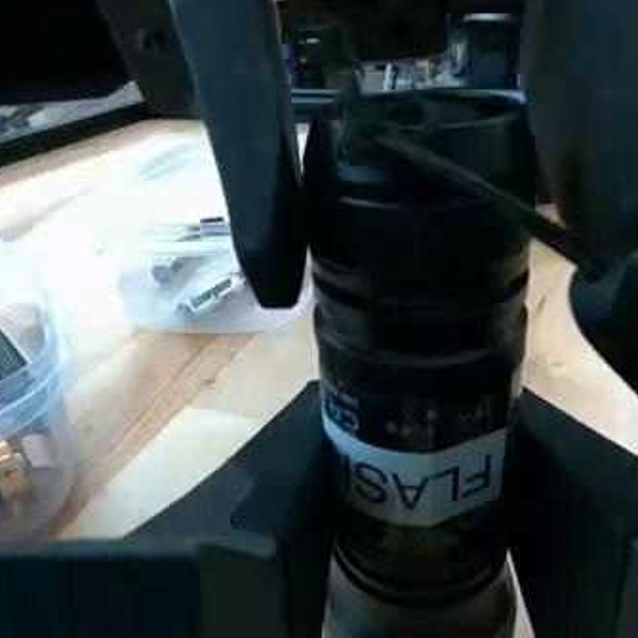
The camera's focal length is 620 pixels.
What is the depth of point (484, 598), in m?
0.09
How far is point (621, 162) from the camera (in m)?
0.06
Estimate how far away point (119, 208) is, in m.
0.38
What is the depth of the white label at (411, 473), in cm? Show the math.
Actual size ~ 2.2 cm
Edge pixels: (337, 467), (500, 481)
Apparent size = sqrt((500 - 337)**2 + (481 - 467)**2) = 164 px
Distance = focal length * actual size / apparent size = 620 * 2.2 / 164 = 8.3 cm
